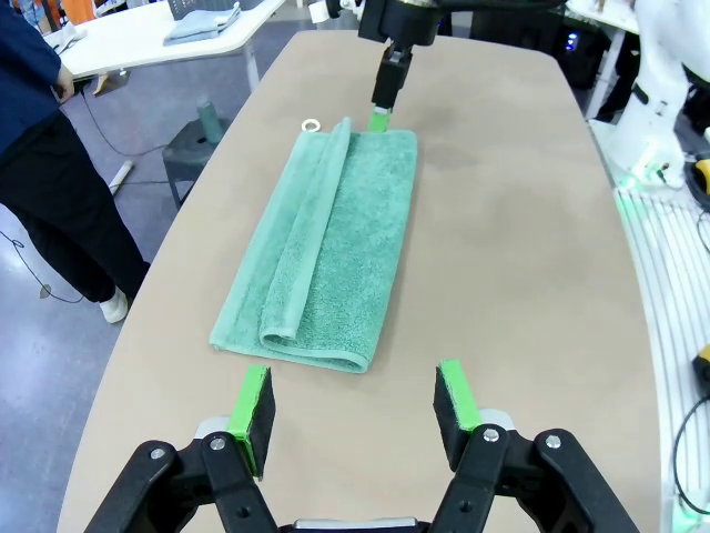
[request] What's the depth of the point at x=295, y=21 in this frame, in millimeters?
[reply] The point at x=295, y=21 sits about 2983 mm away.
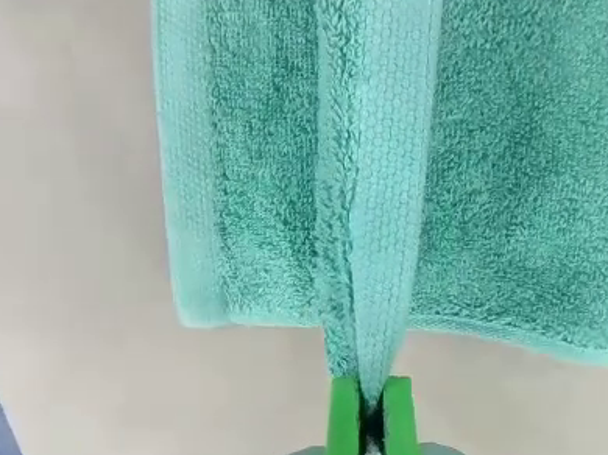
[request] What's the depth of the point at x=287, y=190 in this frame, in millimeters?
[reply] The point at x=287, y=190 sits about 182 mm away.
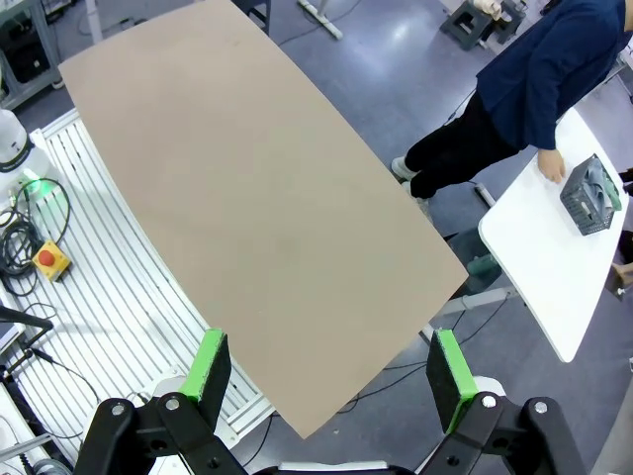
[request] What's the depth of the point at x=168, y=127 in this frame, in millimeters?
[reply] The point at x=168, y=127 sits about 801 mm away.
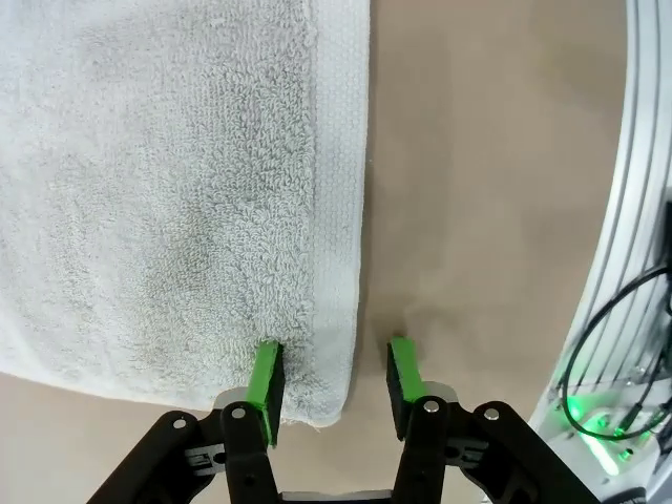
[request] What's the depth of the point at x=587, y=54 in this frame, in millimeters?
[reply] The point at x=587, y=54 sits about 104 mm away.
